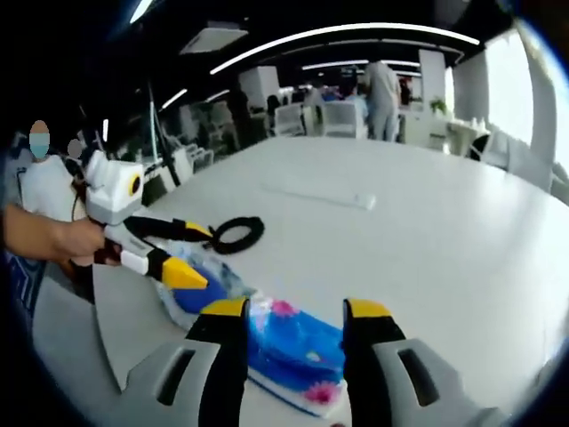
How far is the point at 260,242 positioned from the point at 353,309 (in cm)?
27.3

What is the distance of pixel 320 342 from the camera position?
171 millimetres

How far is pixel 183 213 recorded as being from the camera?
0.482 m

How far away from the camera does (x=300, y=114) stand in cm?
281.7

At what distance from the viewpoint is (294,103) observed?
269.2cm

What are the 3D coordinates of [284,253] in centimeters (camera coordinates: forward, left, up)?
(30.8, 1.5, -6.2)

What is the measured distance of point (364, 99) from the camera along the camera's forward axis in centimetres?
202.1

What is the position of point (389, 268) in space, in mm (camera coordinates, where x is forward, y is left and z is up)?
(248, -143, -77)

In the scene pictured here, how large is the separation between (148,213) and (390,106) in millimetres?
2634

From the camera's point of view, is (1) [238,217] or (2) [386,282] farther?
(1) [238,217]

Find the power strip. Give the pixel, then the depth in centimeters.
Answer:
(321,194), 44.9 centimeters

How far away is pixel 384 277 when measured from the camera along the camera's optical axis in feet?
0.776

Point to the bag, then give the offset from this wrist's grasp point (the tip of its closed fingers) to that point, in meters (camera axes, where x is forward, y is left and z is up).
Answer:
(200,294), offset (0.116, 0.153, -0.062)

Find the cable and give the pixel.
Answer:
[236,233]

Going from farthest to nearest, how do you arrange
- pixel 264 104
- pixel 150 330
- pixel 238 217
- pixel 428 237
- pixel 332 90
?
pixel 264 104, pixel 332 90, pixel 238 217, pixel 428 237, pixel 150 330

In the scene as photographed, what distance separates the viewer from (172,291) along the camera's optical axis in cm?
25.5

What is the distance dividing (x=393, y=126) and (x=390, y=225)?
2.419 m

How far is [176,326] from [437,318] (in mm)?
365

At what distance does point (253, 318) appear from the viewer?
0.184 meters

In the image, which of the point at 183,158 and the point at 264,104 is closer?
the point at 183,158
